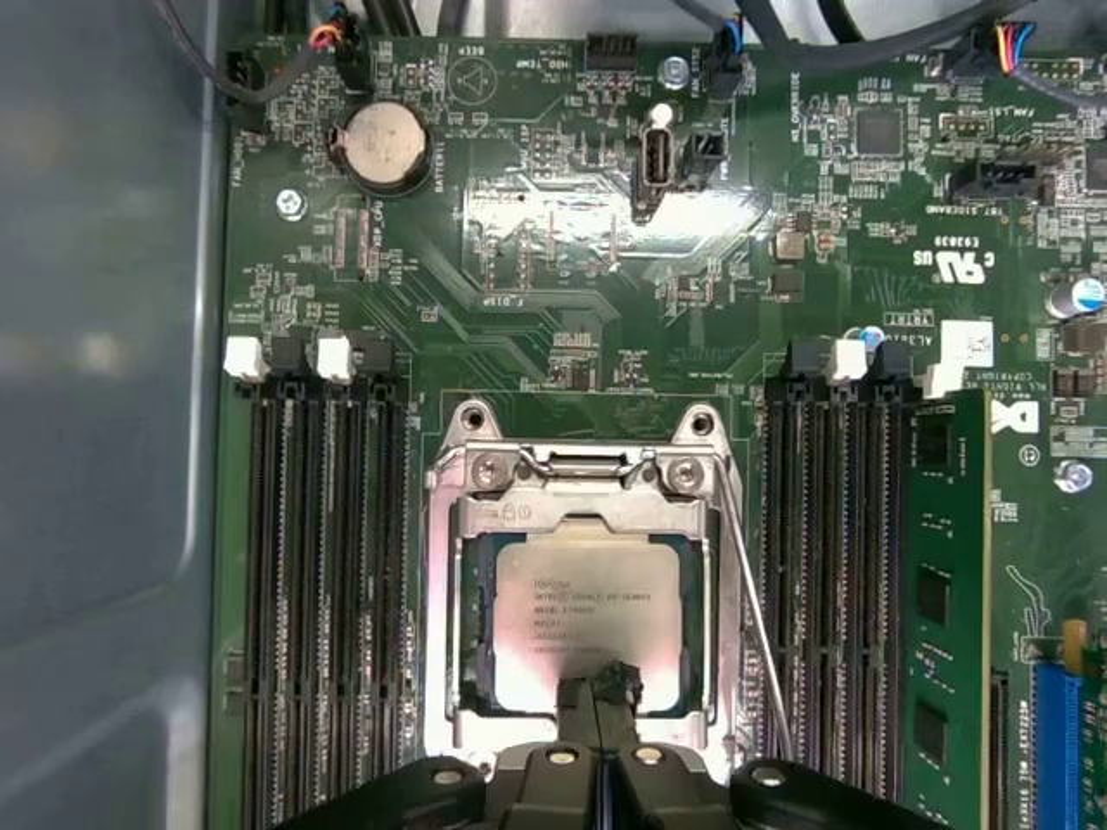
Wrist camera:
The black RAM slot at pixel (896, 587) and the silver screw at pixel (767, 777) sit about 81 millimetres from each other.
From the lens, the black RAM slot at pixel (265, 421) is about 165 millimetres away.
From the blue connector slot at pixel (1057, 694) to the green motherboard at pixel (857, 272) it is 112 millimetres.
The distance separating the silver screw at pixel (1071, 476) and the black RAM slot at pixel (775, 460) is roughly 76 millimetres.
